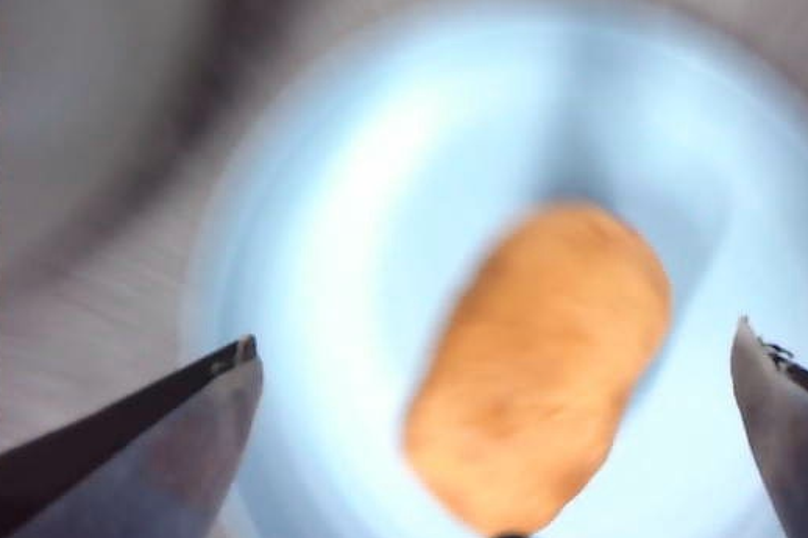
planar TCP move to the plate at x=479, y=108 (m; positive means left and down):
[0.01, -0.03]
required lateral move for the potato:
right
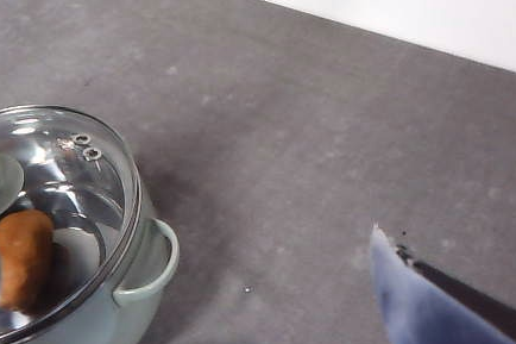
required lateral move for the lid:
left
